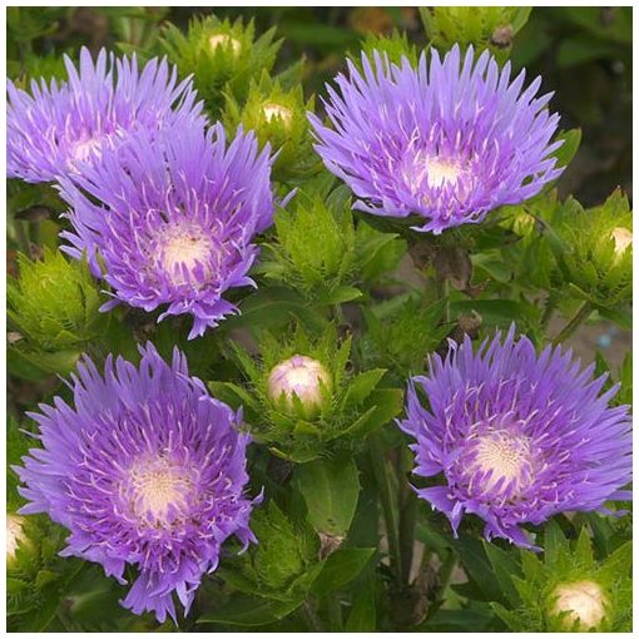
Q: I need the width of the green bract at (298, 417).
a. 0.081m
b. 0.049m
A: b
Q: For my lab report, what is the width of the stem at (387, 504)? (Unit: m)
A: 0.004m.
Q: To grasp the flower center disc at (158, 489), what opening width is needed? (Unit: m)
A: 0.017m.
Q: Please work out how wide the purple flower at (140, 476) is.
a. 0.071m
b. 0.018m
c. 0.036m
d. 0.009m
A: a
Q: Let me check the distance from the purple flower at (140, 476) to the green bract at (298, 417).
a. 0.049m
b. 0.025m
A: a
